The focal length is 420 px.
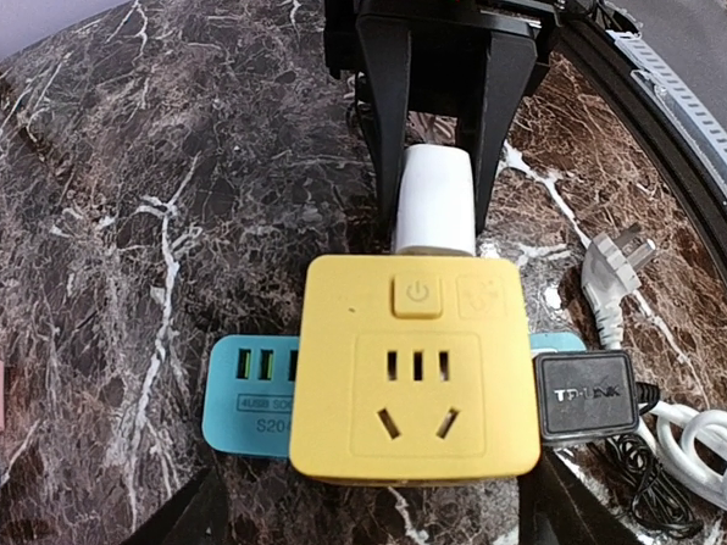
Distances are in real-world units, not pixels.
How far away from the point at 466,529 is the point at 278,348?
114mm

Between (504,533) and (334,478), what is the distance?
114 millimetres

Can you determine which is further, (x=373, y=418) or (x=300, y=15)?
(x=300, y=15)

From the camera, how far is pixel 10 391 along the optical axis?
18.1 centimetres

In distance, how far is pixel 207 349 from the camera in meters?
0.196

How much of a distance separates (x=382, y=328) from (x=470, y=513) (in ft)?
0.377

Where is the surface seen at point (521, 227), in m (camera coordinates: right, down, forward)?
(0.089, -0.025, 0.225)

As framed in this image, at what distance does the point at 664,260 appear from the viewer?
212 millimetres

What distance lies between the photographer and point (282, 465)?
0.170 metres

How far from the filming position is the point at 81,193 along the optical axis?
24.8 cm

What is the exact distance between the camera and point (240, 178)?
0.807ft

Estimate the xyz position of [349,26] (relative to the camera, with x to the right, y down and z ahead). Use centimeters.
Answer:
(-0.5, -10.6, 15.9)

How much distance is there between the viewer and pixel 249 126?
268 millimetres

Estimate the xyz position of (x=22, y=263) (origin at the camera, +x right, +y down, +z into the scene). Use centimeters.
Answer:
(-23.5, -0.5, 22.3)

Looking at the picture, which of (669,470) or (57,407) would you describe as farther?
(57,407)

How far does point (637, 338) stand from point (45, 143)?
1.503 feet

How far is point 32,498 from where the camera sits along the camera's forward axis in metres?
0.154

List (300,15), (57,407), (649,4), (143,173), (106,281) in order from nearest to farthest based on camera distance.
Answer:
(57,407) → (106,281) → (143,173) → (300,15) → (649,4)

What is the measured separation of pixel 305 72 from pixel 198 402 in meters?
0.246

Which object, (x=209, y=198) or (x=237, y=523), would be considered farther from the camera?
(x=209, y=198)

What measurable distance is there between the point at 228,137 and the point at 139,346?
0.150 meters

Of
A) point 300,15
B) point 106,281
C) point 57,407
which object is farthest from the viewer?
point 300,15

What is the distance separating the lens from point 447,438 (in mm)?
90
